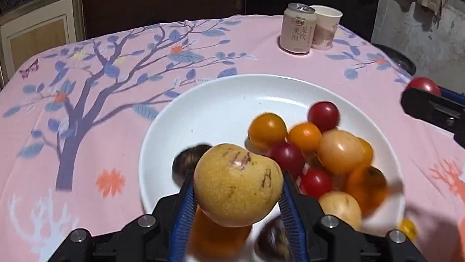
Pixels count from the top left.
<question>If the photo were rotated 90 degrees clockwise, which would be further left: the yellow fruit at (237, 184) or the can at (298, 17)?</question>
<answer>The yellow fruit.</answer>
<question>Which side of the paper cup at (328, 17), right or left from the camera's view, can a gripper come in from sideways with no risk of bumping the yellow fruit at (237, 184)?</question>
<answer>Right.</answer>
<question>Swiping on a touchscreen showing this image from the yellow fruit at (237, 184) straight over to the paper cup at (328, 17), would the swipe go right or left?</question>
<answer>Right.</answer>
